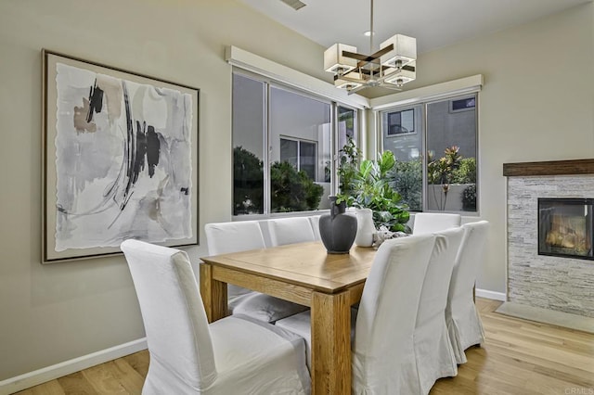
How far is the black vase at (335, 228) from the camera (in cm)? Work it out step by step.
Edge pixels: (337, 196), (337, 253)
Physical size: about 39.3 cm
Size in pixels = 253 - 196 = 57 px
Focal length: about 350 px
Depth = focal length * physical size / size in pixels = 350 * 39.3 / 57 = 241.3 cm
